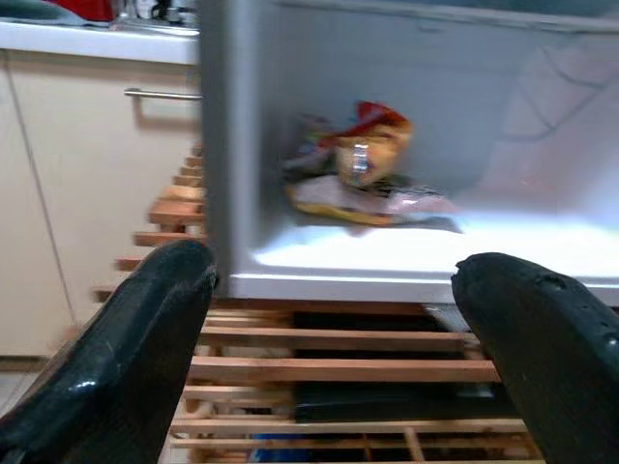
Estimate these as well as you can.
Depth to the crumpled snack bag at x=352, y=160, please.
0.320 metres
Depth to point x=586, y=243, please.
0.378 metres
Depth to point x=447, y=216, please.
0.385 metres
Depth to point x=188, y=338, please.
0.082 metres
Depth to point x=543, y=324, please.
0.071 metres
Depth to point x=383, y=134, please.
0.340 metres
